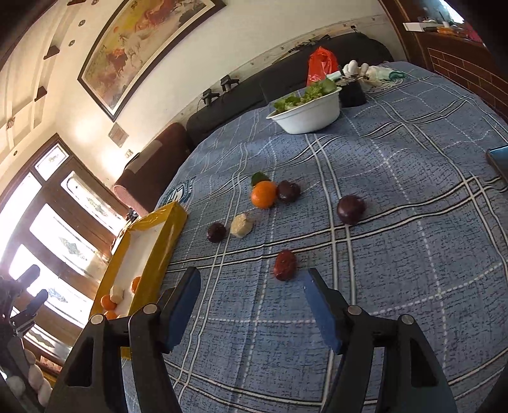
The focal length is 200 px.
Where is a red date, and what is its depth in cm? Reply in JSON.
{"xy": [284, 265], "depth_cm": 17.3}
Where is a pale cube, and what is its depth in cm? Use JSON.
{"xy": [241, 225], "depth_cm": 24.6}
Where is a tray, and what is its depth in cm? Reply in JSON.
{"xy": [168, 229], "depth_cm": 33.9}
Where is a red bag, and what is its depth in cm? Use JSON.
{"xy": [321, 64], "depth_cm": 73.5}
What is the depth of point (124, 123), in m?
1.858
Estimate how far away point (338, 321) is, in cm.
6.5
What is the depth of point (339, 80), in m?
0.301
